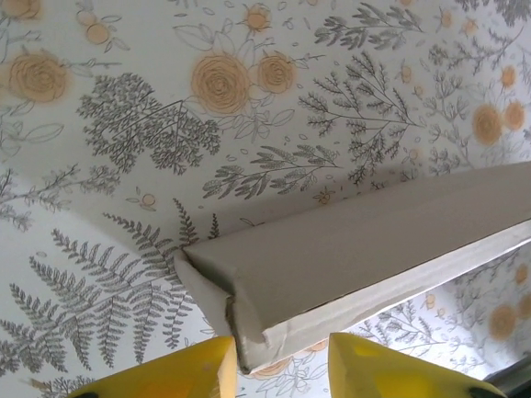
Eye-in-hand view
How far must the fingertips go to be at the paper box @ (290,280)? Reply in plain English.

Measured from the fingertips, the paper box @ (290,280) is 43 mm away.

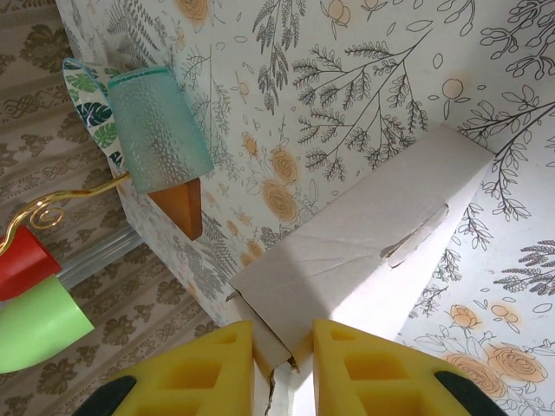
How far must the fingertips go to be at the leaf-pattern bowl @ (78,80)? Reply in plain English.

Measured from the fingertips, the leaf-pattern bowl @ (78,80) is 393 mm away.

